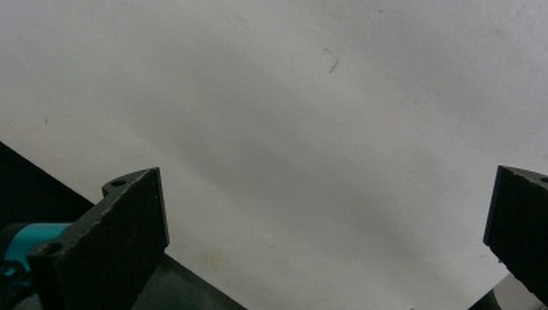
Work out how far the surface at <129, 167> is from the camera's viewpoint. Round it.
5 in

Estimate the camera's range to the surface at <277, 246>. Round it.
5 in

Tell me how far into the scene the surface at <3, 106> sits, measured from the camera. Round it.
5 in

